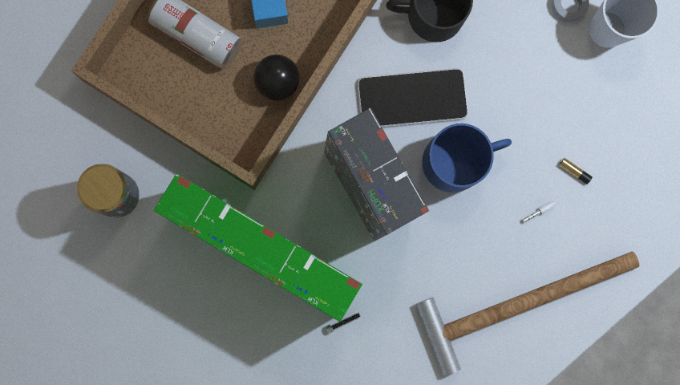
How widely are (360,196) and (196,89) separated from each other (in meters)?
0.33

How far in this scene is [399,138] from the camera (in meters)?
1.54

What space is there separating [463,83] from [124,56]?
1.647ft

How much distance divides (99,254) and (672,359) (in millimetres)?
1349

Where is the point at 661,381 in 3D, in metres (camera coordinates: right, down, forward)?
(0.703, 0.412, 2.270)

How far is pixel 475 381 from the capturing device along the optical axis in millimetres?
1513

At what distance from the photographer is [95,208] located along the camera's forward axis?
139.2 centimetres

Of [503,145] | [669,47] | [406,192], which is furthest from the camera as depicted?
[669,47]

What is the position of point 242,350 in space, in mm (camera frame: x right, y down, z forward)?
(-141, 228, 1504)

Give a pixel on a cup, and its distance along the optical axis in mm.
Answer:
(623,21), 1560 mm

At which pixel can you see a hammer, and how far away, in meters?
(512, 307), 1.499 meters

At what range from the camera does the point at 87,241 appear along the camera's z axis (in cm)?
150.9

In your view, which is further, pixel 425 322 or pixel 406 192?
pixel 425 322

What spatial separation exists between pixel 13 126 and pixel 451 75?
64.6 cm

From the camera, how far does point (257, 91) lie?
4.935 ft

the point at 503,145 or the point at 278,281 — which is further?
the point at 503,145

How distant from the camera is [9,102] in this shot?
1.52m

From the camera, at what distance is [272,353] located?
150.5 centimetres

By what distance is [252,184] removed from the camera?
1453 mm
